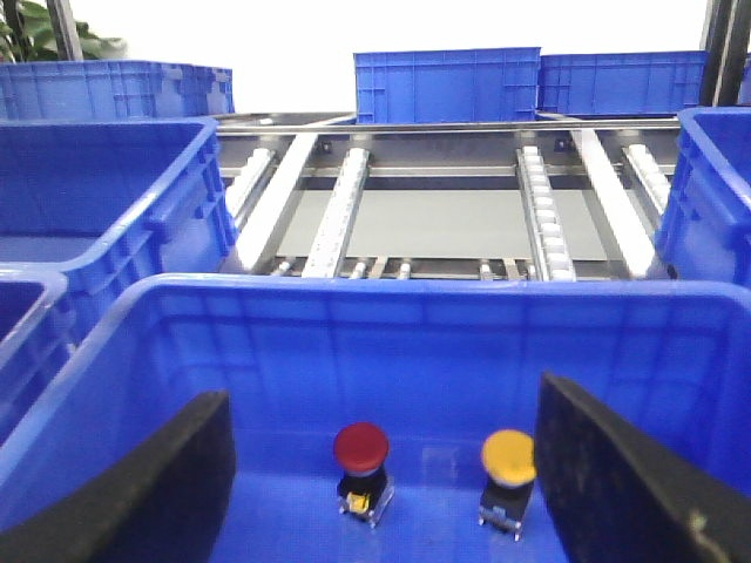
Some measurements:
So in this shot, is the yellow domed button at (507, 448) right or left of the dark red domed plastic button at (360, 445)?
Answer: right
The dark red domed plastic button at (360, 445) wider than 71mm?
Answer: no
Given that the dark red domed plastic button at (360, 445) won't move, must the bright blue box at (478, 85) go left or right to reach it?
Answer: left
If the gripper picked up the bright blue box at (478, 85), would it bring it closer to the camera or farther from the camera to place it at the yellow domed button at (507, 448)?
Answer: closer
